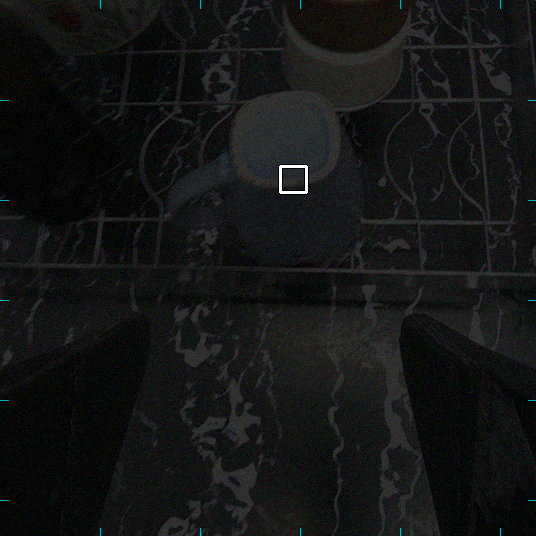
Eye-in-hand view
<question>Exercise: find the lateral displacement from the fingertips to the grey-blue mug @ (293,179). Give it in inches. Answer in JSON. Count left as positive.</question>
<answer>{"left_in": -0.3}</answer>
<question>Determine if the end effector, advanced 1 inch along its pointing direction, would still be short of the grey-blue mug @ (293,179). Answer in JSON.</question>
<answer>{"answer": true}</answer>
